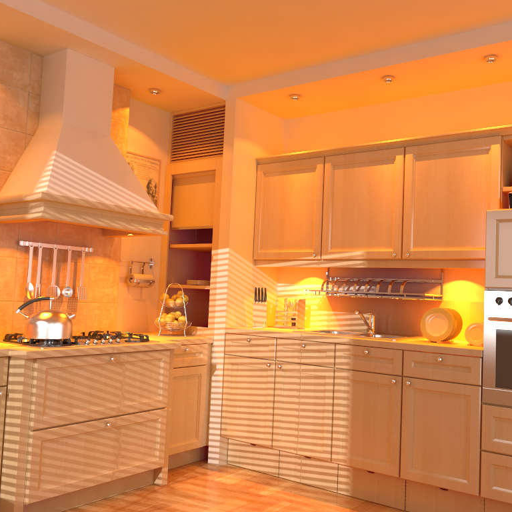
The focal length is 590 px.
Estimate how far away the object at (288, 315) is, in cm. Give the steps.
Opposite edges: (290, 298), (290, 328)
Physical span: about 21.6 cm
Apparent span = 328 - 298 = 30 px
Distance from the camera = focal length * physical span / apparent span = 590 * 21.6 / 30 = 424.8 cm
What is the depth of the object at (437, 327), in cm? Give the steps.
Opposite edges: (420, 324), (454, 324)
Physical span: about 20.0 cm
Apparent span = 454 - 420 = 34 px
Distance from the camera = focal length * physical span / apparent span = 590 * 20.0 / 34 = 347.1 cm
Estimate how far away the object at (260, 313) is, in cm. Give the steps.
Opposite edges: (259, 301), (259, 327)
Physical span: about 18.8 cm
Apparent span = 327 - 301 = 26 px
Distance from the camera = focal length * physical span / apparent span = 590 * 18.8 / 26 = 426.6 cm
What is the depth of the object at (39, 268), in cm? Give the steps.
Opposite edges: (39, 246), (38, 296)
Physical span: about 30.5 cm
Apparent span = sqrt((39 - 38)^2 + (296 - 246)^2) = 50 px
Distance from the camera = focal length * physical span / apparent span = 590 * 30.5 / 50 = 359.9 cm
